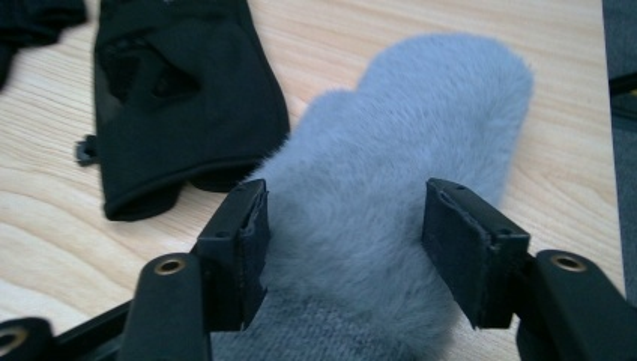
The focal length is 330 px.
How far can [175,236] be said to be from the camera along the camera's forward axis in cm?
14.1

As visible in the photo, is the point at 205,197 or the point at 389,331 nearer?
the point at 389,331

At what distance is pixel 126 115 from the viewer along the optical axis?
154 mm

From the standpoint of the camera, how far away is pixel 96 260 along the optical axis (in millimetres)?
134

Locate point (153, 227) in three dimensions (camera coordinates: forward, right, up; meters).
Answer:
(0.143, -0.072, -0.021)

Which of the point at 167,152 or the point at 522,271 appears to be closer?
the point at 522,271

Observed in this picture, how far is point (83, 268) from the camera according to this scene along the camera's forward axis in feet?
0.435

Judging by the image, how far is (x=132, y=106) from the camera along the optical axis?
6.16 inches

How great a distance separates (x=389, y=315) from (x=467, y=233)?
0.032 m

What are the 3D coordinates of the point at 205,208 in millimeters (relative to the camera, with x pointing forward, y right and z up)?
(148, -51, -13)

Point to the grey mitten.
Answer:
(391,187)

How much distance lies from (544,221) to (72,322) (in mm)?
201

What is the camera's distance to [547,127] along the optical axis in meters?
0.179

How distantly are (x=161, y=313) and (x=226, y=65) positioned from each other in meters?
0.145

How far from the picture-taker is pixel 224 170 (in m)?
0.150

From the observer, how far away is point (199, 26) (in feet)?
0.619

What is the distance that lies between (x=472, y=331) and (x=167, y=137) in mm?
147

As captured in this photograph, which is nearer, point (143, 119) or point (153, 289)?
point (153, 289)
